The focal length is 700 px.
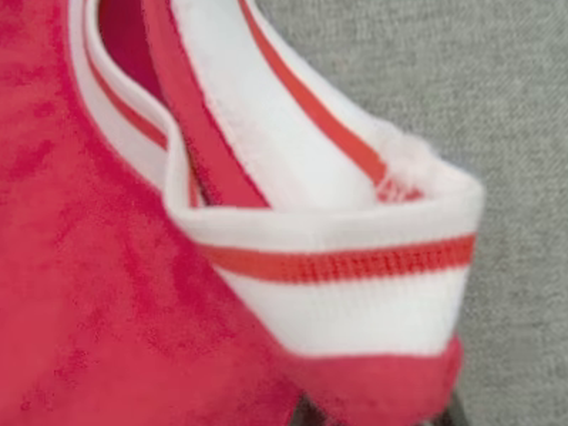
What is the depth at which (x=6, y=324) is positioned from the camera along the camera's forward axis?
119 millimetres

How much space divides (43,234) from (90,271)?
0.012 metres

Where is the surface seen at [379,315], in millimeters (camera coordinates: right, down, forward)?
(11, 12, 78)

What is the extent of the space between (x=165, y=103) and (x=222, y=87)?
0.46 inches

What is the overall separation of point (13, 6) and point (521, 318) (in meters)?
0.112

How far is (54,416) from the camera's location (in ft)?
0.363

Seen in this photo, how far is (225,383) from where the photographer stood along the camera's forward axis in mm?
109

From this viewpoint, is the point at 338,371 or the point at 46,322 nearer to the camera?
the point at 338,371

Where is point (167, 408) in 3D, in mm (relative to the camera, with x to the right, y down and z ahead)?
(-18, 30, 108)

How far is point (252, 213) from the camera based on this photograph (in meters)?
0.082

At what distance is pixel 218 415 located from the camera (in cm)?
10.7

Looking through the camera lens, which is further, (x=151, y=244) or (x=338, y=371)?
(x=151, y=244)

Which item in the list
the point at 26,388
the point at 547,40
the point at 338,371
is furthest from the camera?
the point at 547,40

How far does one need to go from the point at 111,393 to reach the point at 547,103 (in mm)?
95

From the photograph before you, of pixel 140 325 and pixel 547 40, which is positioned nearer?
pixel 140 325

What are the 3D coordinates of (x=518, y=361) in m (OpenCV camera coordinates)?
(0.039, 0.024, 0.111)

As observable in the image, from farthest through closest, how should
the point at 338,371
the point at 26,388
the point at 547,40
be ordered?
the point at 547,40 → the point at 26,388 → the point at 338,371

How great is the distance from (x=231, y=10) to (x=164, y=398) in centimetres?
6.7

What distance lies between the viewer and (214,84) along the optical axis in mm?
114

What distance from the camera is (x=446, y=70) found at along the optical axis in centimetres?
14.0

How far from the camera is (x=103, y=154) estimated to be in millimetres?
130

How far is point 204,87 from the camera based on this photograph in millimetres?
114
